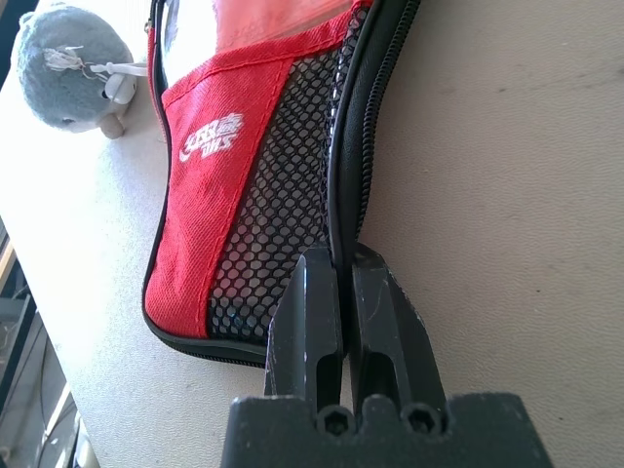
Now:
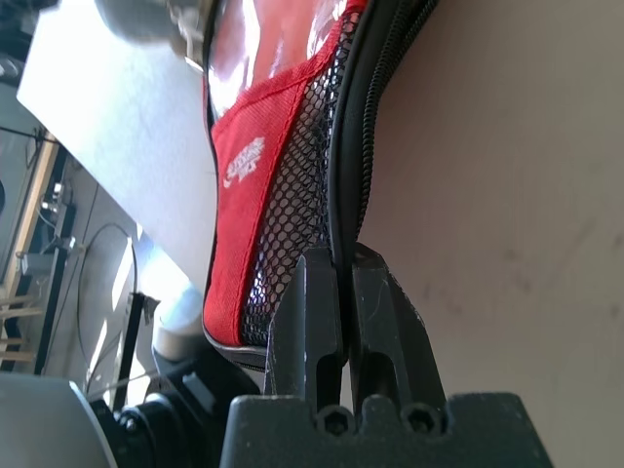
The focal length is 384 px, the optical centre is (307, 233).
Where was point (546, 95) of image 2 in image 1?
[494, 240]
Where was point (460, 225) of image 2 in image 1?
hidden
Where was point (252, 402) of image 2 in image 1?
on the gripper
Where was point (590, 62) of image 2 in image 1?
[552, 202]
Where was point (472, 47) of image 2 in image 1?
[402, 157]
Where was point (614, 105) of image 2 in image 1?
[589, 274]
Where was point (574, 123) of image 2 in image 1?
[533, 290]
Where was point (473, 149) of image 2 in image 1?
hidden
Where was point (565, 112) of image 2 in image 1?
[520, 271]
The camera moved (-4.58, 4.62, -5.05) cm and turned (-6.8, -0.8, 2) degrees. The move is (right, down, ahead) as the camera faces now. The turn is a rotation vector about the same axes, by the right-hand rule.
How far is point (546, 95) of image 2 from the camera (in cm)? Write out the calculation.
In image 1: (494, 240)
Lens distortion: small
Without the rotation = (494, 240) rotated by (6.8, 0.8, -2) degrees = (501, 187)
Parallax in y = 187 - 95 = 92 px
Pixels from centre = 187 - 233 = -46 px
Depth = (focal length · move down - pixels from centre · move ahead) / parallax = (384 · 4.62 - (-46) · (-5.05)) / 92 = (1774.08 - 232.3) / 92 = 1541.78 / 92 = 16.8 cm
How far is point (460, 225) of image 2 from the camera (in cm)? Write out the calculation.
In image 1: hidden, so can't triangulate
Estimated depth ≈ 17.6 cm
